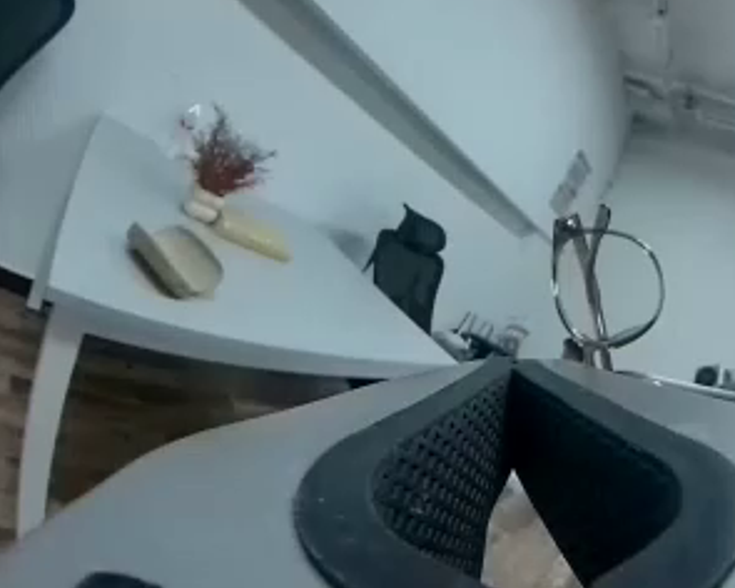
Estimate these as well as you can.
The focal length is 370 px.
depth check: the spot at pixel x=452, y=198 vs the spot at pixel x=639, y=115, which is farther the spot at pixel x=639, y=115
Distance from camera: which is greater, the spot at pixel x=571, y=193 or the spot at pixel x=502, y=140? the spot at pixel x=571, y=193
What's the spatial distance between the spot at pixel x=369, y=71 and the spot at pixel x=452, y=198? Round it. 3 feet
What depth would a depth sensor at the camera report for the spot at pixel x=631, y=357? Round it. 9 feet
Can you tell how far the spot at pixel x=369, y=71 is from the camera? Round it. 5 feet
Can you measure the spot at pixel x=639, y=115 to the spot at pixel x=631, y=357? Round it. 8 feet
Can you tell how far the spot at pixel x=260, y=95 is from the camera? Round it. 4 feet
